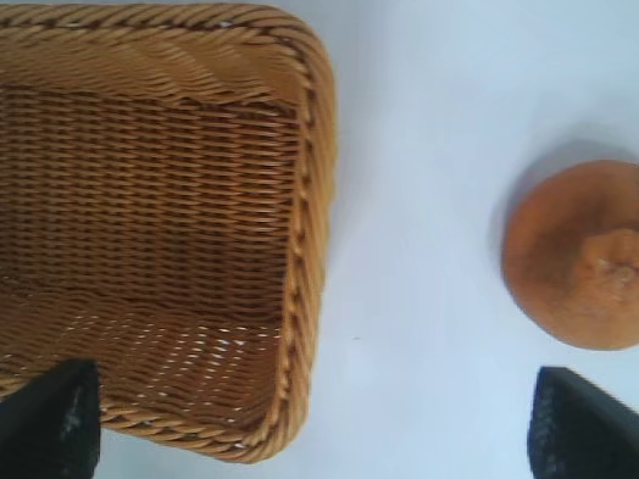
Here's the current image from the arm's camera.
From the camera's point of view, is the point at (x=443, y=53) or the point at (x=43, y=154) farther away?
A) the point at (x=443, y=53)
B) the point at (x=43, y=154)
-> B
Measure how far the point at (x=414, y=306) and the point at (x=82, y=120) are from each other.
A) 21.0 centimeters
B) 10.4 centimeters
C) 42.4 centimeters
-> A
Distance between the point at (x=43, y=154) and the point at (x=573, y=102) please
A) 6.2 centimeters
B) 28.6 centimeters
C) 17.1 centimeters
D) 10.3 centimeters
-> B
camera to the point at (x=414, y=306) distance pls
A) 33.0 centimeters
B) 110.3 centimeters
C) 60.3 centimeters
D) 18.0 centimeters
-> A
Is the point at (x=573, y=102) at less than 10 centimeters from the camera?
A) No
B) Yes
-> A
